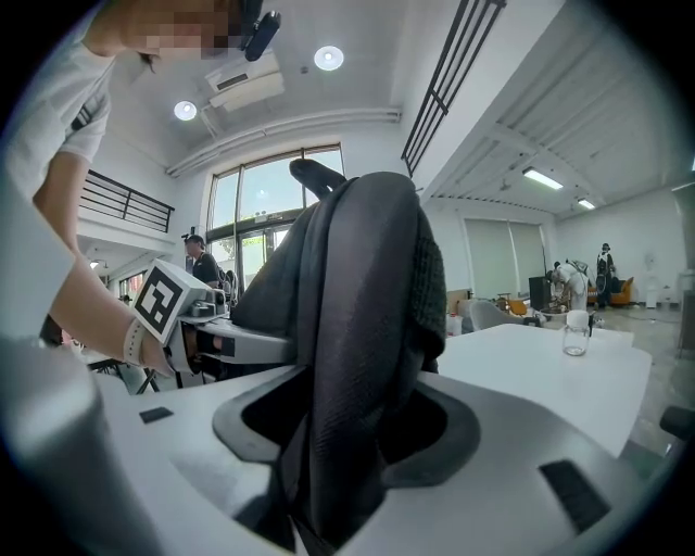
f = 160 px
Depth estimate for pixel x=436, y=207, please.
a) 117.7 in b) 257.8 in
a) 117.7 in
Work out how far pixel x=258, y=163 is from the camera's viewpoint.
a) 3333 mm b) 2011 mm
a) 3333 mm
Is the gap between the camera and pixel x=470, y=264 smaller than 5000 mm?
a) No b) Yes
b) Yes
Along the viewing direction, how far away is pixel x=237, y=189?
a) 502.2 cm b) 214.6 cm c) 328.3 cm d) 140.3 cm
c) 328.3 cm
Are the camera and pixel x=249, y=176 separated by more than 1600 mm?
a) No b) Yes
b) Yes
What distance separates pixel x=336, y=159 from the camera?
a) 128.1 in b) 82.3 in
a) 128.1 in
